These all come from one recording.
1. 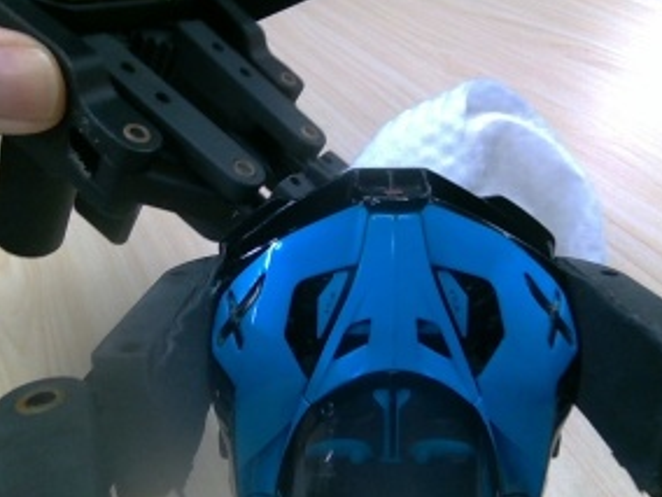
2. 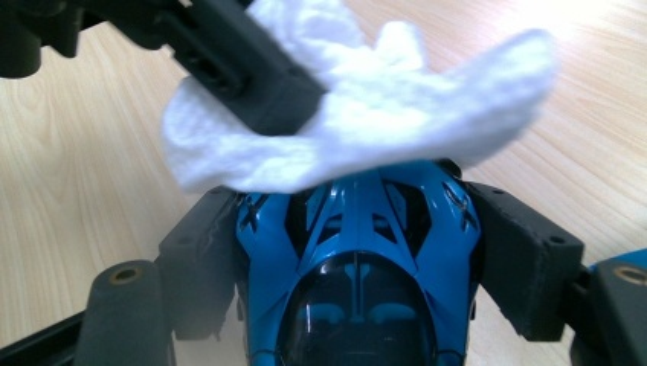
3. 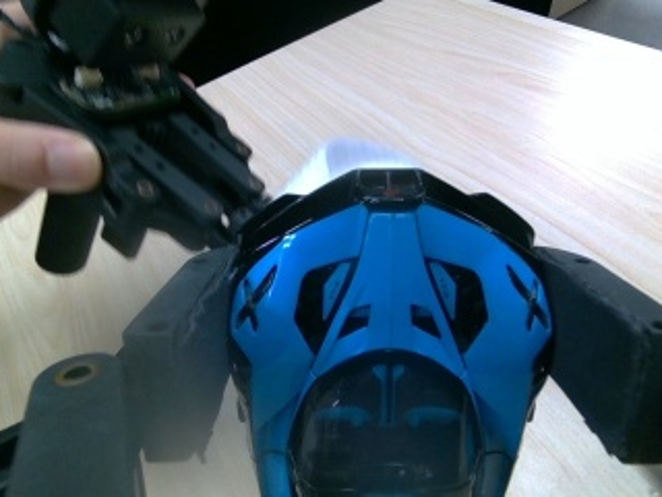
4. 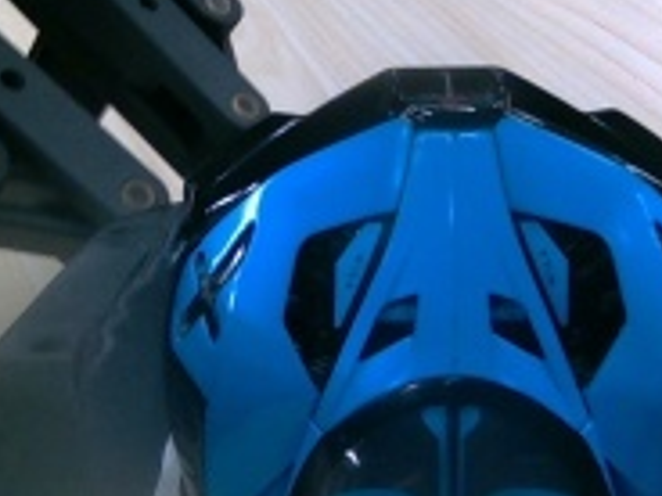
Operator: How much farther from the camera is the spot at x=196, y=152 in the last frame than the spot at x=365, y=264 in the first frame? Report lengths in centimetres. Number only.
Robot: 6.6
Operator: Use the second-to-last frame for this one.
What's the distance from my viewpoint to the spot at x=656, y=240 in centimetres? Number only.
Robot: 26.1
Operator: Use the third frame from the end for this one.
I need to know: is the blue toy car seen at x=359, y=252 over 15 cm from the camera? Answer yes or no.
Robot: no
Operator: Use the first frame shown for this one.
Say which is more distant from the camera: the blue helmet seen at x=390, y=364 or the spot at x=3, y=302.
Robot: spot at x=3, y=302
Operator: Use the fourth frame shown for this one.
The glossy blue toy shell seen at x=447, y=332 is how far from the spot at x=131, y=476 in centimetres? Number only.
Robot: 3.2
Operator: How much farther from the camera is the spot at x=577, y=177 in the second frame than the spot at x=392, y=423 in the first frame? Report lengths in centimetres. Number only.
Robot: 13.6
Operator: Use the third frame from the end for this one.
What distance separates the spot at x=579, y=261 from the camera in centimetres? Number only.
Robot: 6.4
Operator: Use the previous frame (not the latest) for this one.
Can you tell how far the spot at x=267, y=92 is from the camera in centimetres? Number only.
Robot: 46.8
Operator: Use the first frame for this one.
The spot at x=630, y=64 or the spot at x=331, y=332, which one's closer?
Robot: spot at x=331, y=332
